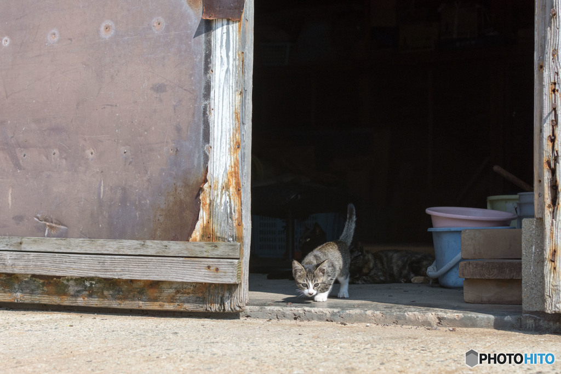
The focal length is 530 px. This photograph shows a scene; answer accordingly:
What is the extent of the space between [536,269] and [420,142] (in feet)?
19.1

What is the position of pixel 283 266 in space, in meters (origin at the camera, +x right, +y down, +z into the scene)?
(0.04, 0.97, 6.44)

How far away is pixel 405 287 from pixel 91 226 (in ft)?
8.91

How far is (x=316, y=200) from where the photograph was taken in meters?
6.59

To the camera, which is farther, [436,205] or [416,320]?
[436,205]

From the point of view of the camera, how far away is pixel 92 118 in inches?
143

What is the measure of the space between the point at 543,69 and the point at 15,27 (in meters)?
3.51

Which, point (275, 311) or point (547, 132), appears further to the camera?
point (275, 311)

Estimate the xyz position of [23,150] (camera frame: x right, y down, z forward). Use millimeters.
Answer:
(-1830, -262, 3781)

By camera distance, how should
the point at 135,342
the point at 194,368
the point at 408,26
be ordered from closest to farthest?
the point at 194,368 < the point at 135,342 < the point at 408,26

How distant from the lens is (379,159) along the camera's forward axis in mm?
8242

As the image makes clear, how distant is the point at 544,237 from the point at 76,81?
3.13 m

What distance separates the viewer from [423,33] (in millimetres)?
8188

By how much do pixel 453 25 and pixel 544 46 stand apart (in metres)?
5.53

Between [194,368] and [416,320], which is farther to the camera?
[416,320]

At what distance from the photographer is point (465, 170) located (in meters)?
8.41

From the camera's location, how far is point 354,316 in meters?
3.26

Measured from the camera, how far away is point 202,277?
329 cm

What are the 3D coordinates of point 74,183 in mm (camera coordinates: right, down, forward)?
(-1425, -23, 3664)

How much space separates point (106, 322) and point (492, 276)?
2483mm

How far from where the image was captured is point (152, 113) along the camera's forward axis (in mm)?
3516

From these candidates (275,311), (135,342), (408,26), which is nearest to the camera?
(135,342)

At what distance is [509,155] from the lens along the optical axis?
26.3 feet
